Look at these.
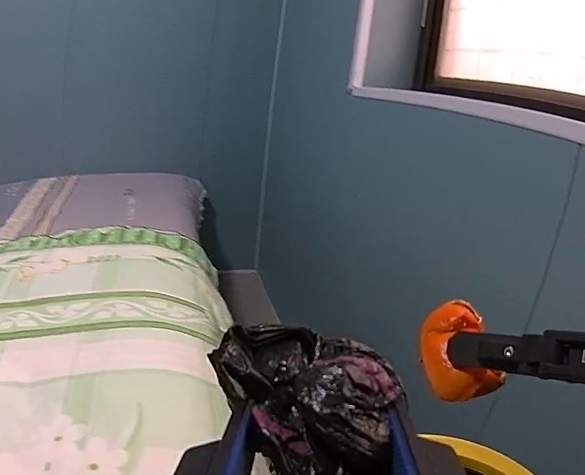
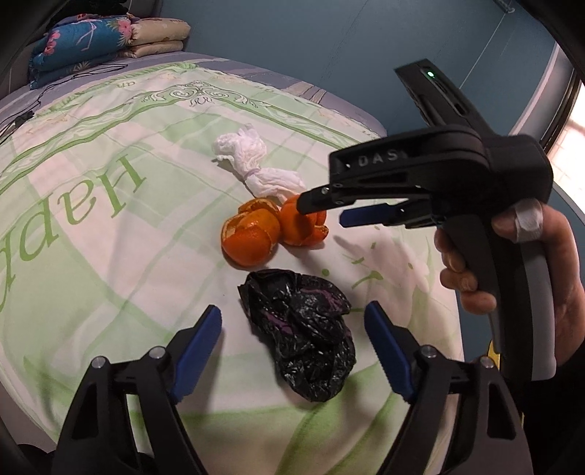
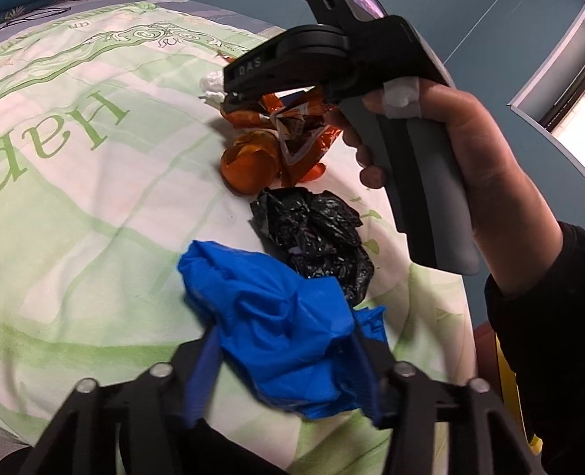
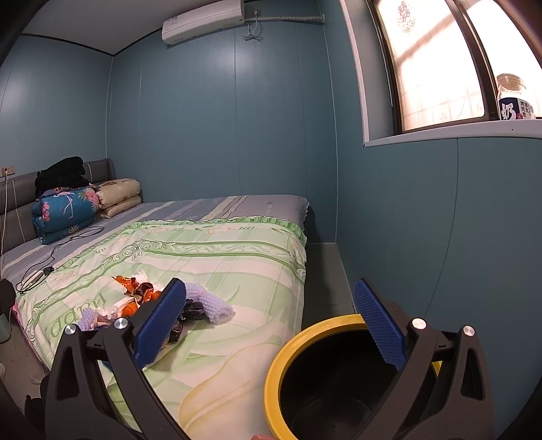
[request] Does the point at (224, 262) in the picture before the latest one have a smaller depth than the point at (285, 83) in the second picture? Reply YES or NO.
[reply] YES
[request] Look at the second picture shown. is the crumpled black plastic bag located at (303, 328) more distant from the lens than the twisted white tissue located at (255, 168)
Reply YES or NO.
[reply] NO
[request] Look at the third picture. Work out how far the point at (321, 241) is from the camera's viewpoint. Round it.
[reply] 14 cm
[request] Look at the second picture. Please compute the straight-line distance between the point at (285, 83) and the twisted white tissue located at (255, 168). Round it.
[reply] 108 cm
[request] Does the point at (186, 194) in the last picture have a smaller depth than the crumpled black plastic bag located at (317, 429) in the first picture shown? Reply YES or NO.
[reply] NO
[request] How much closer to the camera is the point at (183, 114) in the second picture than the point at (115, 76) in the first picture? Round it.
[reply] 122 cm
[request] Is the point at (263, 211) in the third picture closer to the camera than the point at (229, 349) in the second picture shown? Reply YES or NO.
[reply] NO
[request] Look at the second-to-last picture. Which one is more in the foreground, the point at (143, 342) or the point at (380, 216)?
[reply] The point at (143, 342)
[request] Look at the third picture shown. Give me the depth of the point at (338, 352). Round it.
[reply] 10 cm
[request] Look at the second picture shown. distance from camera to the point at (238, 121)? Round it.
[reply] 35 cm
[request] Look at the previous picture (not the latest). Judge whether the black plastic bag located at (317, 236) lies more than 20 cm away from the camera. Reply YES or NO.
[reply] NO
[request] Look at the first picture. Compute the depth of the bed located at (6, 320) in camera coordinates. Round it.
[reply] 55 cm
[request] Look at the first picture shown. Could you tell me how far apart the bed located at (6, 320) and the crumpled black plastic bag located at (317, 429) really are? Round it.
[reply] 64 cm
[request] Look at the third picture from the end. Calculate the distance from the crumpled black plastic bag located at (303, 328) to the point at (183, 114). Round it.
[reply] 40 cm
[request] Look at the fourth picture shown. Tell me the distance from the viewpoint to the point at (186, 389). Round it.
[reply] 21 cm
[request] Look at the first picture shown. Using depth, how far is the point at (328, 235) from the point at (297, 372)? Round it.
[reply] 102 cm
